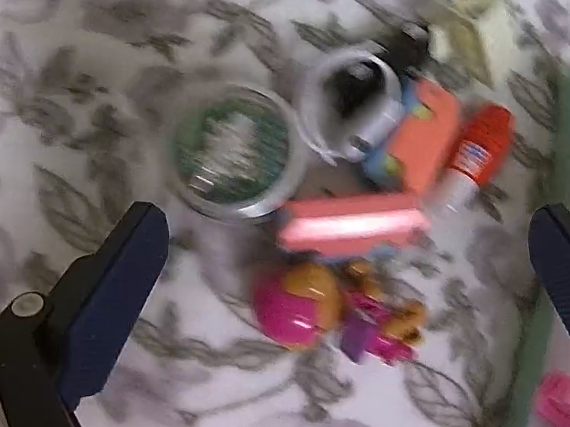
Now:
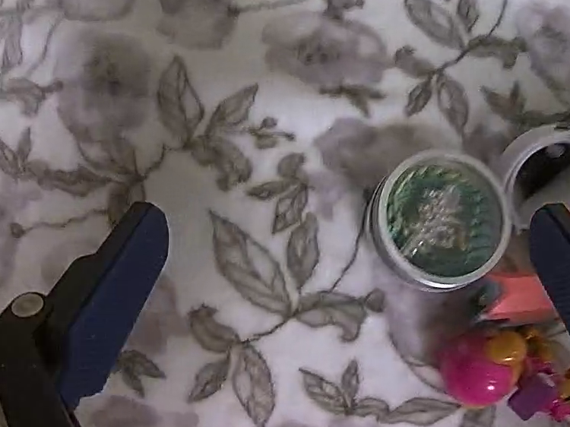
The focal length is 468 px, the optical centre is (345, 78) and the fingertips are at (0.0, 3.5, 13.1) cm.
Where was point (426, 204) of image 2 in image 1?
[215, 135]
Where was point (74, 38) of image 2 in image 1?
out of view
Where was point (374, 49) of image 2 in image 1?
[184, 0]
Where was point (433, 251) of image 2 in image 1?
[226, 183]
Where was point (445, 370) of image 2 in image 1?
[256, 307]
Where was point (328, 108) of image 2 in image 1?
[135, 59]
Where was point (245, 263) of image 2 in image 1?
[66, 210]
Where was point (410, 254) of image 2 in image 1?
[201, 186]
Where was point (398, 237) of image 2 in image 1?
[188, 171]
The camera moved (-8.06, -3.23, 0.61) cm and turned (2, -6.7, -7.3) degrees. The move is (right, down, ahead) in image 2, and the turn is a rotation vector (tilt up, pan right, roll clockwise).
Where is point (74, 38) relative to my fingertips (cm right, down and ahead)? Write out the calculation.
Match in image 1: out of view, so can't triangulate
Estimated depth: about 25.2 cm
Right of the camera: about -16.6 cm
Down from the camera: about -2.5 cm
Offset = (right, down, depth) - fingertips = (-16.6, -2.5, 25.2) - (0.0, 3.5, 13.1) = (-16.6, -6.0, 12.1) cm
Between the fingers? no
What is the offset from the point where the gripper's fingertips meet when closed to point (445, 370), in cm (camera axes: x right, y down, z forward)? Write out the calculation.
Match in image 1: (256, 307)
Lens distortion: too large to triangulate
Estimated depth: about 18.7 cm
Right of the camera: about 4.8 cm
Down from the camera: about 13.9 cm
Offset = (right, down, depth) - fingertips = (4.8, 13.9, 18.7) - (0.0, 3.5, 13.1) = (4.8, 10.4, 5.6) cm
Between the fingers? no
